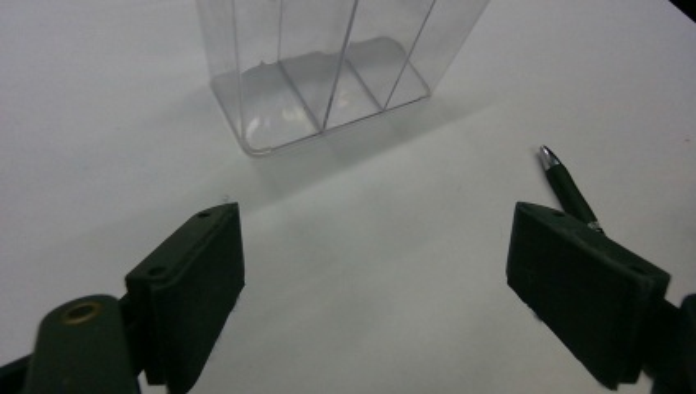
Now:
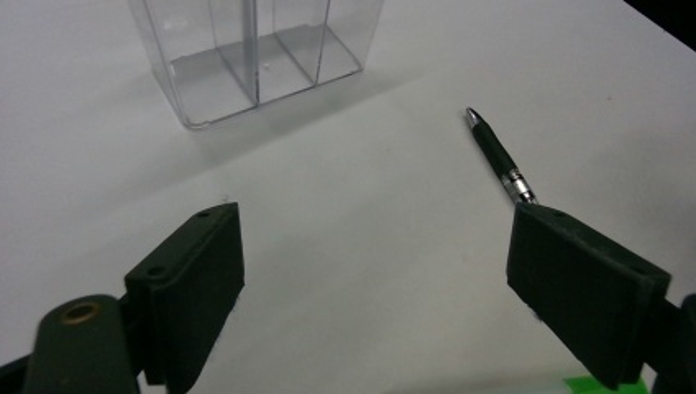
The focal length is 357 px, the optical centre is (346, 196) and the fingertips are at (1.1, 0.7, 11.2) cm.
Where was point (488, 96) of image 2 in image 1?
[564, 132]
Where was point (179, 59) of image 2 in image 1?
[249, 72]
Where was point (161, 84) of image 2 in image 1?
[221, 101]
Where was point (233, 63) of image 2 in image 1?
[298, 80]
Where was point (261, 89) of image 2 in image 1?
[330, 112]
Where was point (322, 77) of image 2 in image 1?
[392, 102]
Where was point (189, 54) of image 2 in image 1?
[259, 66]
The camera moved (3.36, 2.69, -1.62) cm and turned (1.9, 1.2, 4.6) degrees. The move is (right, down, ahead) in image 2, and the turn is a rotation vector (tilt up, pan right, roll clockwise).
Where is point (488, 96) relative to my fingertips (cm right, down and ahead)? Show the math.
Match in image 1: (564, 132)
Lens distortion: small
Corrected for the turn = (564, 132) rotated by (-1.9, -1.2, -4.6) degrees = (547, 128)
Parallax in x = 547 - 488 = 59 px
Pixels from centre = 547 - 346 = 201 px
Depth = (focal length * move right - pixels from centre * move ahead) / parallax = (357 * 3.36 - 201 * (-1.62)) / 59 = (1199.52 - (-325.62)) / 59 = 1525.14 / 59 = 25.8 cm
Right of the camera = (x - centre x) * depth / focal length = (488 - 346) * 25.8 / 357 = 10.3 cm
Down from the camera = (y - centre y) * depth / focal length = (96 - 196) * 25.8 / 357 = -7.2 cm
Offset = (right, down, depth) - fingertips = (10.3, -7.2, 25.8) - (1.1, 0.7, 11.2) = (9.2, -7.9, 14.6) cm
Between the fingers? no
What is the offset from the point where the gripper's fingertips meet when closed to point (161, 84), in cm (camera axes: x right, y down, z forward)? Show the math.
Match in image 1: (221, 101)
Lens distortion: small
Corrected for the turn = (221, 101) rotated by (-1.9, -1.2, -4.6) degrees = (207, 123)
Parallax in x = 207 - 161 = 46 px
Pixels from centre = 207 - 346 = -139 px
Depth = (focal length * move right - pixels from centre * move ahead) / parallax = (357 * 3.36 - (-139) * (-1.62)) / 46 = (1199.52 - 225.18) / 46 = 974.34 / 46 = 21.2 cm
Right of the camera = (x - centre x) * depth / focal length = (161 - 346) * 21.2 / 357 = -11.0 cm
Down from the camera = (y - centre y) * depth / focal length = (84 - 196) * 21.2 / 357 = -6.7 cm
Offset = (right, down, depth) - fingertips = (-11.0, -6.7, 21.2) - (1.1, 0.7, 11.2) = (-12.1, -7.4, 10.0) cm
Between the fingers? no
